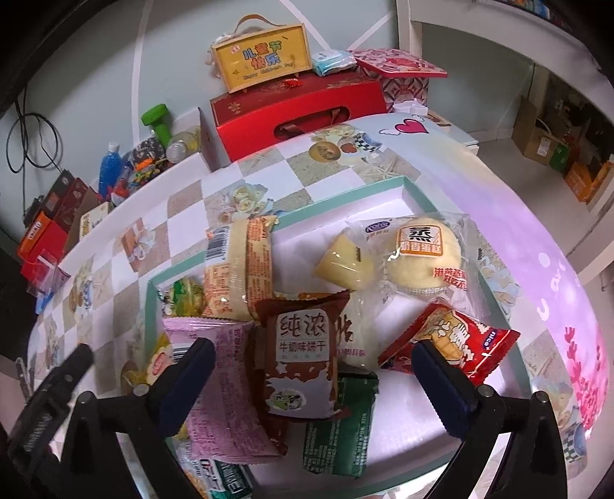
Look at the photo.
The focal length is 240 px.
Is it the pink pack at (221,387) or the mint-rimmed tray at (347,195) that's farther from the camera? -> the mint-rimmed tray
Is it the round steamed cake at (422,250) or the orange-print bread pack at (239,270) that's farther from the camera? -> the orange-print bread pack
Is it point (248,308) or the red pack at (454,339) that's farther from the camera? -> point (248,308)
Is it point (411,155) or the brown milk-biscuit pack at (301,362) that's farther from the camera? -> point (411,155)
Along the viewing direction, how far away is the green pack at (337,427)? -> about 0.123 m
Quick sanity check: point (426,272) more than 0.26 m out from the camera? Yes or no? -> no
